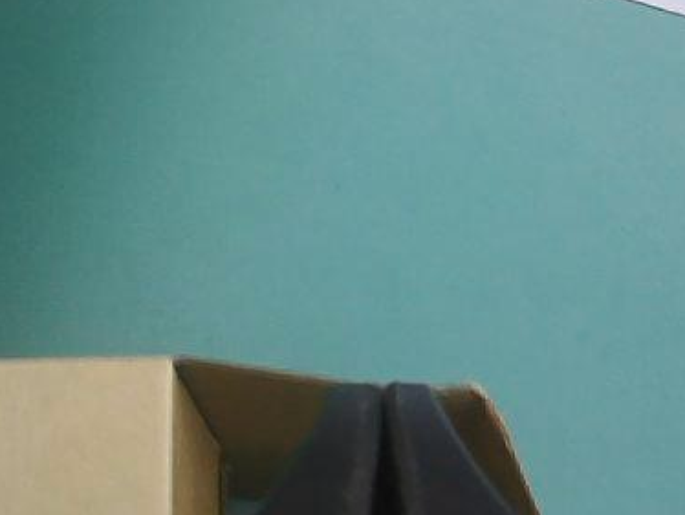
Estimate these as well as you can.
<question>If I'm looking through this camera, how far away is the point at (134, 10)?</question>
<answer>Approximately 56.5 cm.</answer>
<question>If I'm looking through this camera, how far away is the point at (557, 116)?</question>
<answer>Approximately 59.0 cm.</answer>
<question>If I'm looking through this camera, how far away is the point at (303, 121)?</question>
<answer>Approximately 55.4 cm.</answer>
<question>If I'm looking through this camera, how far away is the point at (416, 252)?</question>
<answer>Approximately 53.1 cm.</answer>
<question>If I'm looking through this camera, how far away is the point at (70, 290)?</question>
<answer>Approximately 48.6 cm.</answer>
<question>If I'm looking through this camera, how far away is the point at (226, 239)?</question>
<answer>Approximately 51.4 cm.</answer>
